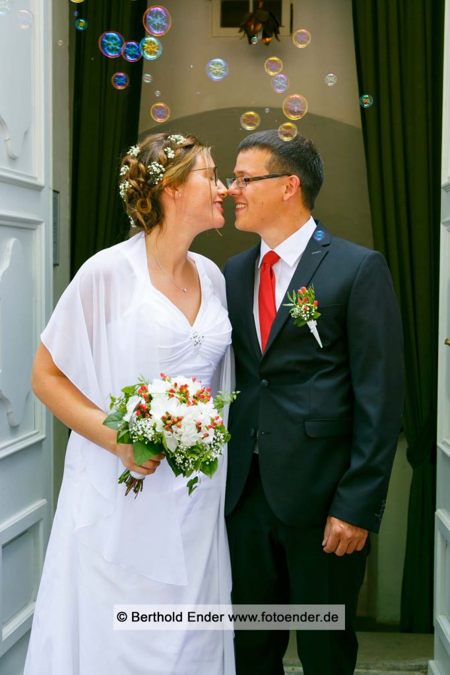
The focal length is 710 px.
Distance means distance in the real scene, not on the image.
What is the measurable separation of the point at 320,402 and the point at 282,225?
694 mm

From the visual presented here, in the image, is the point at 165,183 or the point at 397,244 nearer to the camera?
the point at 165,183

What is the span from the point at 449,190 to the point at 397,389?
1.12 m

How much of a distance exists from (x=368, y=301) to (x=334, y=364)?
248mm

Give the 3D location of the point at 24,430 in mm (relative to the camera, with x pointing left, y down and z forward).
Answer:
(869, 402, 3098)

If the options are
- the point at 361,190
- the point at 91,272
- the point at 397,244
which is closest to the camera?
the point at 91,272

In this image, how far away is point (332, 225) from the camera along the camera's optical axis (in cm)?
552

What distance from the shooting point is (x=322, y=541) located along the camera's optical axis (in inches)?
100

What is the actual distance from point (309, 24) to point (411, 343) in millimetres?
2270

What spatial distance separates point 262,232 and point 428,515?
2.46 meters

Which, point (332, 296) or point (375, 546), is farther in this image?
point (375, 546)

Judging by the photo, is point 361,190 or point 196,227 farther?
point 361,190

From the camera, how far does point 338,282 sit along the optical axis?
248cm

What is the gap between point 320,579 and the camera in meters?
2.55

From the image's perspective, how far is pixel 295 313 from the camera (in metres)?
2.45

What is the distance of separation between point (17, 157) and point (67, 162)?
1.19 metres

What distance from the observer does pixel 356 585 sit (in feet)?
8.67

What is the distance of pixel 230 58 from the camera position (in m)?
4.93

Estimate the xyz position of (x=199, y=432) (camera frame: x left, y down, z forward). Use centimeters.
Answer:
(7, 27, 202)

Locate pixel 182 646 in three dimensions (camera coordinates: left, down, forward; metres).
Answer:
(0.14, 1.04, 2.40)

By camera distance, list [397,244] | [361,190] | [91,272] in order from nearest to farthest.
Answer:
[91,272]
[397,244]
[361,190]

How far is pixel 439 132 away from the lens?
4219 mm

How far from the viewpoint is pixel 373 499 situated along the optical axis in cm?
245
